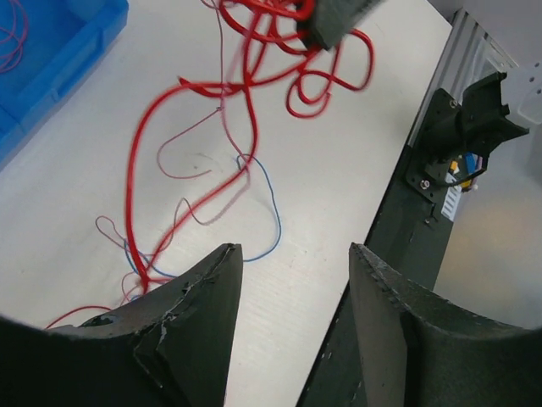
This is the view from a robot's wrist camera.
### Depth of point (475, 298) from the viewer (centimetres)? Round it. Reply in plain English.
Measured from the camera, point (475, 298) is 55 cm away.

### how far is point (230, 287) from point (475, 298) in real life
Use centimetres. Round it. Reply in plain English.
The direct distance between point (475, 298) and point (230, 287) works out to 55 cm.

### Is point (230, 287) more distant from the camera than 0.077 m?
Yes.

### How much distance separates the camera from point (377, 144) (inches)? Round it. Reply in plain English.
The z-distance from the camera to point (377, 144) is 21 in.

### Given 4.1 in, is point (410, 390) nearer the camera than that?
Yes.

